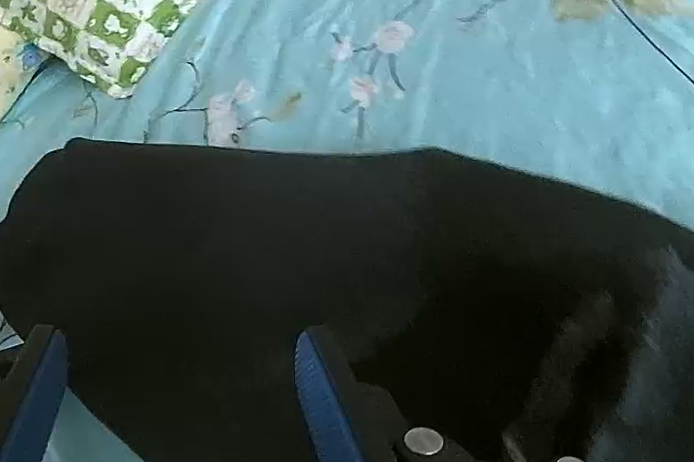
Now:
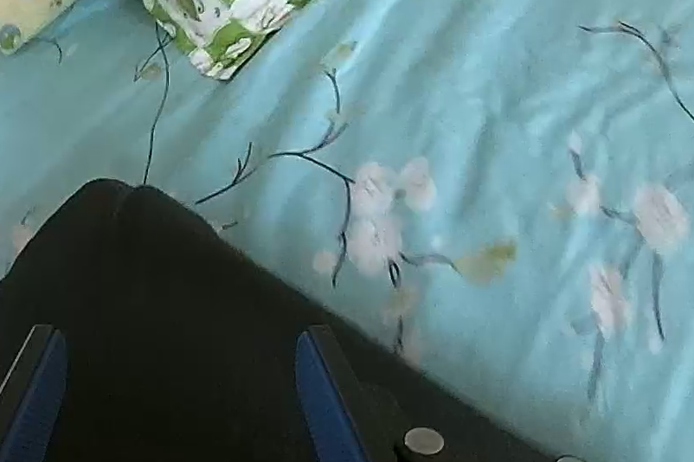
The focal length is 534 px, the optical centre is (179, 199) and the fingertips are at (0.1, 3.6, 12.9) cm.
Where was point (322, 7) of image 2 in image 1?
[183, 29]
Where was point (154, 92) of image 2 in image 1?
[88, 120]
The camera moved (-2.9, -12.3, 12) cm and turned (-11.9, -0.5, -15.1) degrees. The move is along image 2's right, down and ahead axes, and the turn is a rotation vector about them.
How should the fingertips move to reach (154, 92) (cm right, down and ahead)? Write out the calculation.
In image 1: (88, 120)
Lens distortion: small
Without the rotation = (88, 120) rotated by (11.9, 0.5, 15.1) degrees = (128, -19)
Shift in y = -19 - 92 = -111 px
Pixels from centre = -19 - 199 = -218 px
Depth = (focal length * move down - pixels from centre * move ahead) / shift = (534 * (-12.3) - (-218) * 12) / (-111) = (-6568.2 - (-2616)) / (-111) = -3952.2 / (-111) = 35.6 cm
Right of the camera = (x - centre x) * depth / focal length = (154 - 179) * 35.6 / 534 = -1.7 cm
Down from the camera = (y - centre y) * depth / focal length = (92 - 199) * 35.6 / 534 = -7.1 cm
From the fingertips = (right, down, depth) - fingertips = (-1.7, -7.1, 35.6) - (0.1, 3.6, 12.9) = (-1.8, -10.7, 22.7) cm
Between the fingers? no
